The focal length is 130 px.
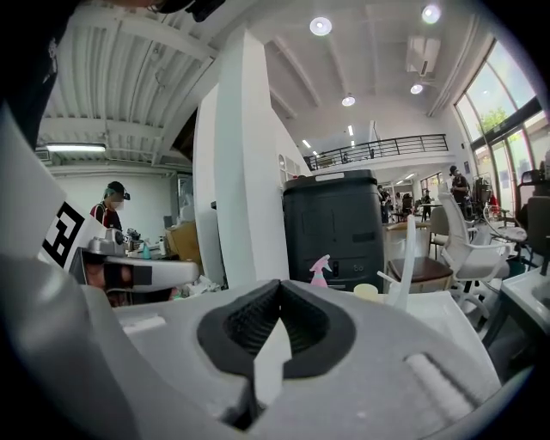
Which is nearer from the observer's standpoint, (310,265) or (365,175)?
(365,175)

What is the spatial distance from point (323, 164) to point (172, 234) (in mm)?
5822

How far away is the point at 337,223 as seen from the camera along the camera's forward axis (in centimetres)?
61.5

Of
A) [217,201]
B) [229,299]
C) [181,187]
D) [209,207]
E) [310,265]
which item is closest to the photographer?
[229,299]

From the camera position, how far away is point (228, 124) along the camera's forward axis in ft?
1.621

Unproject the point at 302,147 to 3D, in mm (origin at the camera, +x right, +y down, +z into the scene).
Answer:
(1221, -3344, 5667)

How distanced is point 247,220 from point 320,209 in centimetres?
37.4

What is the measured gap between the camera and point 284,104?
12.552 feet

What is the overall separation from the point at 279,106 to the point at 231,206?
17.315 ft

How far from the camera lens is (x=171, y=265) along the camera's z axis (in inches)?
3.99

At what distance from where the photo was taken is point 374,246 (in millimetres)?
562

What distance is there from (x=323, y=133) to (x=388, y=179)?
3503 millimetres

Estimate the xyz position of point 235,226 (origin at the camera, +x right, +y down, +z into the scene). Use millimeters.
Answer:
(-162, 35, 507)

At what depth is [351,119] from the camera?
165.81 inches

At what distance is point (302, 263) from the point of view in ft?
2.284

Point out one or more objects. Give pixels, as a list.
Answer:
- bottle (320,268)

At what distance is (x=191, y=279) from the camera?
0.371 feet

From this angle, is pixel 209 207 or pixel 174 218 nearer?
pixel 209 207
